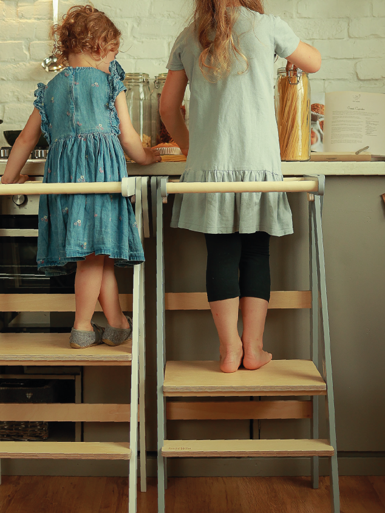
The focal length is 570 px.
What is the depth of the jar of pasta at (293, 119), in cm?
170.7
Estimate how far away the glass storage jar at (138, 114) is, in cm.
204.7
